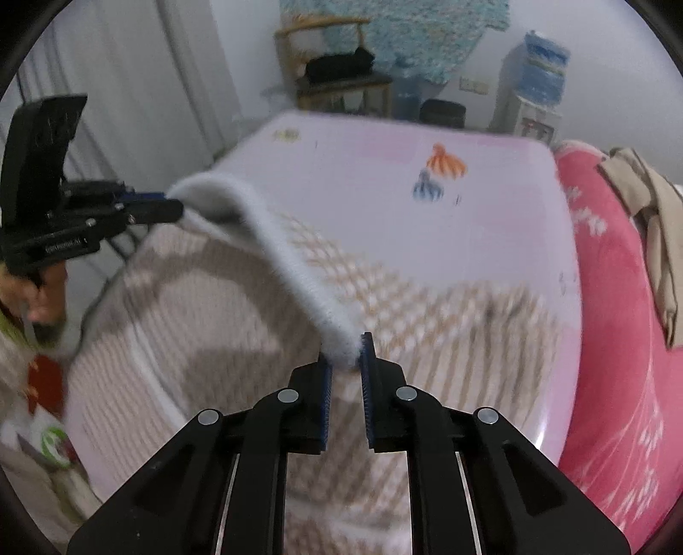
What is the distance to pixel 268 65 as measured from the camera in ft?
3.923

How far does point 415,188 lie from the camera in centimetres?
27.6

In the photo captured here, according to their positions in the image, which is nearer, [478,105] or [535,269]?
[535,269]

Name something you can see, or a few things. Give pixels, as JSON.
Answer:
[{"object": "hem", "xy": [273, 248]}, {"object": "garment", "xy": [205, 325]}]

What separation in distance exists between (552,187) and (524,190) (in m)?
0.047

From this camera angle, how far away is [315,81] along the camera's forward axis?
2.804ft

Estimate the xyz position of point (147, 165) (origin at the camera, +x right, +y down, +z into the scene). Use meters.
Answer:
(-1.045, -0.604, 0.960)

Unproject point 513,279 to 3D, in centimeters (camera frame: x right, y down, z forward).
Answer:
(14.7, -0.2, 20.0)

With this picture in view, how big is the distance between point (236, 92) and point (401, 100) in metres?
0.989

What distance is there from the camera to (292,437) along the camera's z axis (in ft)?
0.199

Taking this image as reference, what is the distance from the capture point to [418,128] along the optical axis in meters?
0.361

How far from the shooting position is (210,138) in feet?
4.227

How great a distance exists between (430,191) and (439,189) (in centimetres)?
1.3

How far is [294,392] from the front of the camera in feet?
0.248

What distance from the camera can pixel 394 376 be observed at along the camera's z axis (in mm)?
88

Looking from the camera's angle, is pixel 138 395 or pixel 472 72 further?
pixel 472 72

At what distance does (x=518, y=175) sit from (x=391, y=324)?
0.898ft

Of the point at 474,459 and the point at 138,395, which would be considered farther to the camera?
the point at 138,395
